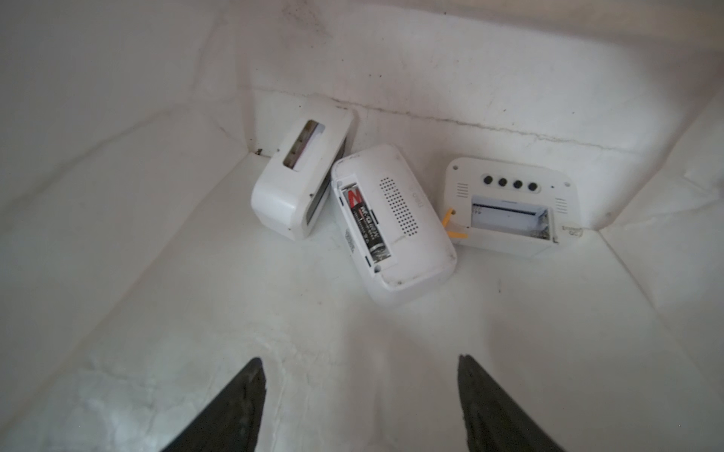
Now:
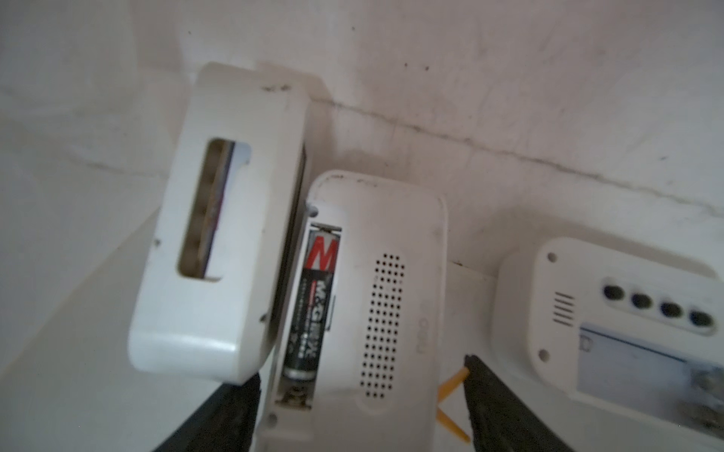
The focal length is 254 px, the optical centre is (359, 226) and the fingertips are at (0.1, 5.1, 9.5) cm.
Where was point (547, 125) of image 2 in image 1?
[443, 101]
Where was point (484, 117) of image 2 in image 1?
[413, 99]
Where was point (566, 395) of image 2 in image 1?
[464, 228]
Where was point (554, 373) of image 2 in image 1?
[458, 218]
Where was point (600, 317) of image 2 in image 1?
[482, 192]
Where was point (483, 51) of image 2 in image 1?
[405, 65]
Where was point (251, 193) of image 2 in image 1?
[320, 144]
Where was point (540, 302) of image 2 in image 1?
[450, 188]
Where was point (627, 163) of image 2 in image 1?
[489, 115]
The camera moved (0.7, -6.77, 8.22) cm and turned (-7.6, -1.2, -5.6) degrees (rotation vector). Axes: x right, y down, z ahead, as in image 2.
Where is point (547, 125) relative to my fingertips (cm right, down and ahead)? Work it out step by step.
Same point in image 1: (443, 101)
Lens distortion: small
Corrected for the turn = (443, 101) rotated by (7.6, 1.2, 5.6) degrees = (470, 65)
Disparity in x = 470 - 547 = -77 px
Pixels from centre = 470 - 359 = 111 px
Depth = (focal length * move right - pixels from centre * move ahead) / disparity = (254 * 0.7 - 111 * 8.22) / (-77) = (177.8 - 912.42) / (-77) = -734.62 / (-77) = 9.5 cm
Right of the camera ~ 7.1 cm
Down from the camera ~ -3.6 cm
From the fingertips = (right, down, depth) - fingertips = (7.1, -3.6, 9.5) - (0.1, 5.1, 9.5) = (7.0, -8.7, 0.0) cm
Between the fingers? no
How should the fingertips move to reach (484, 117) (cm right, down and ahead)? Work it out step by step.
Same point in image 1: (413, 99)
Lens distortion: small, but non-square pixels can throw off triangulation
Depth by eye ~ 9.3 cm
Right of the camera ~ 4.6 cm
Down from the camera ~ -3.7 cm
From the fingertips = (right, down, depth) - fingertips = (4.6, -3.7, 9.3) - (0.1, 5.1, 9.5) = (4.5, -8.8, -0.2) cm
Between the fingers? no
